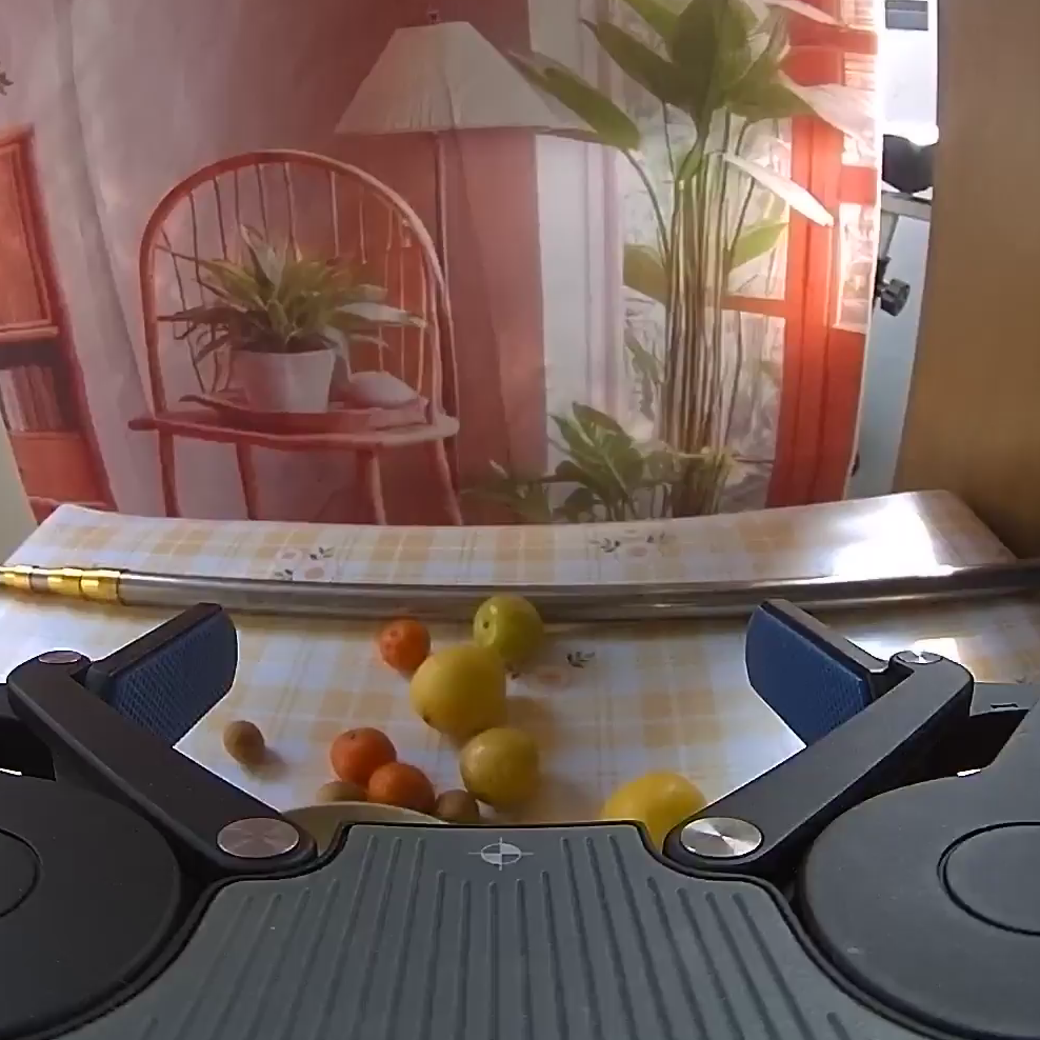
Along the camera's viewing axis, the large lemon @ (659, 801) is 358 mm out.
Along the camera's viewing axis, the yellow plaid cloth is 487 mm out.
Width-wise, the small yellow fruit @ (460, 682) comes in at 58 mm.
distance from the small yellow fruit @ (460, 682) to the small orange @ (360, 748) is roughly 72 mm
From where the picture was taken, the small yellow fruit @ (460, 682) is about 452 mm away.
